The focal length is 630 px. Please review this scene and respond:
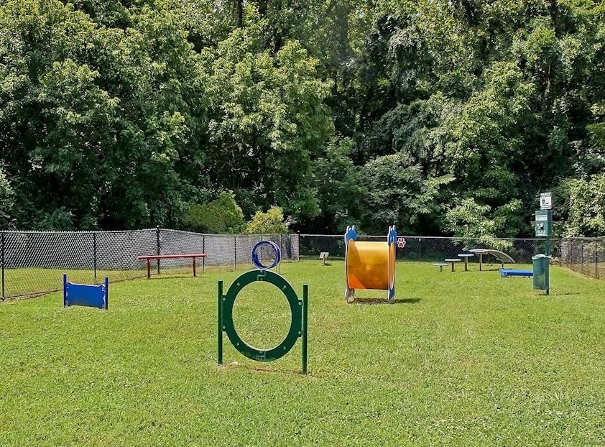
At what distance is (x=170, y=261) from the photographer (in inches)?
806

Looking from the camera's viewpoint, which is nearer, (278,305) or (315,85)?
(278,305)

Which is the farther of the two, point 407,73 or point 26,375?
point 407,73

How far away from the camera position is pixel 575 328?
34.8 ft

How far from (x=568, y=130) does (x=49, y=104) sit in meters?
25.5

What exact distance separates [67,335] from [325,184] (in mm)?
25378

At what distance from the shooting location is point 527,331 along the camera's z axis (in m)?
10.3

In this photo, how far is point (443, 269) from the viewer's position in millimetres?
23375

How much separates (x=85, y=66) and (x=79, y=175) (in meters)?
4.60

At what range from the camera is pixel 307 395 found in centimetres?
666

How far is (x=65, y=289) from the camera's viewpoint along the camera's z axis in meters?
12.1

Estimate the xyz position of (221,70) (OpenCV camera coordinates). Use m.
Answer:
(-4.01, -7.59, 30.88)

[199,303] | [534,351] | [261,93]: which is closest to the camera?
[534,351]

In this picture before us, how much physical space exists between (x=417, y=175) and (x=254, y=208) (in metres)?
8.70

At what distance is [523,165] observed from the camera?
34.6 meters

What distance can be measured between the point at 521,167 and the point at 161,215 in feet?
64.5

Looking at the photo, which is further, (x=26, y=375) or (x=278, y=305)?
(x=278, y=305)

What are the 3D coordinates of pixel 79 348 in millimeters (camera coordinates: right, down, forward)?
(-3084, 1706, 8708)

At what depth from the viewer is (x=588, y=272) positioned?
21308 millimetres

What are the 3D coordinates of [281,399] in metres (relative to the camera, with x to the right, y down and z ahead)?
(-0.22, 1.78, 6.51)

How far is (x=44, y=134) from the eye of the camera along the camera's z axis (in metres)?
24.5

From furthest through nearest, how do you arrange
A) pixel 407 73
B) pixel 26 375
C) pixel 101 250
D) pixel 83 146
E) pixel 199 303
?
pixel 407 73, pixel 83 146, pixel 101 250, pixel 199 303, pixel 26 375

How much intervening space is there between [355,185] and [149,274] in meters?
17.3
